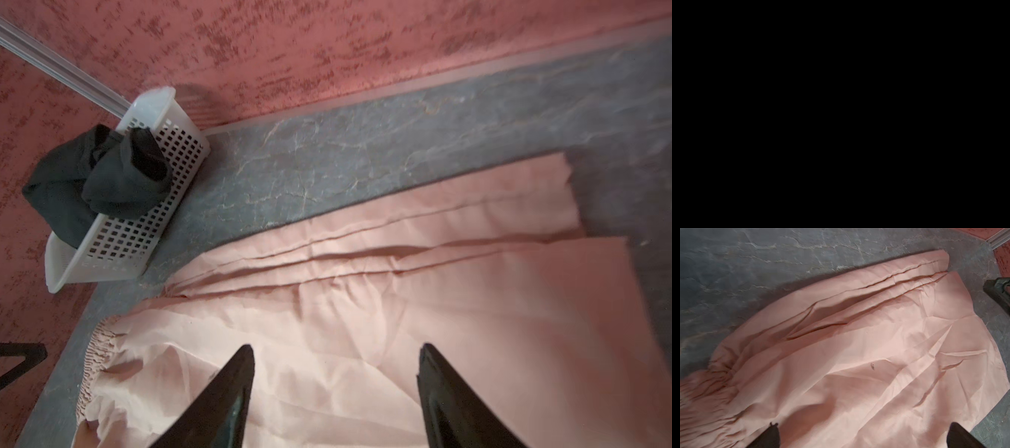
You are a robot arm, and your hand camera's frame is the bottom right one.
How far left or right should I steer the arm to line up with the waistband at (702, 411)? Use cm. 12.5 left
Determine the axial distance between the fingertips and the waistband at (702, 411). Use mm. 34
